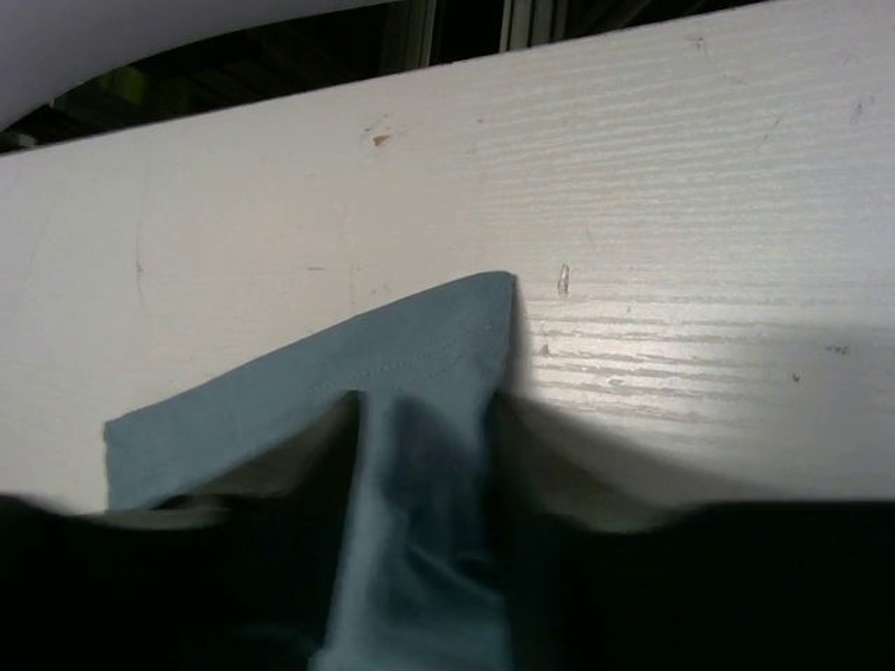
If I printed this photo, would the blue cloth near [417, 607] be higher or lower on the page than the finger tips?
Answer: lower
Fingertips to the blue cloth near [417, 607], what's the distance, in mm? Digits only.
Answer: 55
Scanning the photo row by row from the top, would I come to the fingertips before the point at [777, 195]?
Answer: no
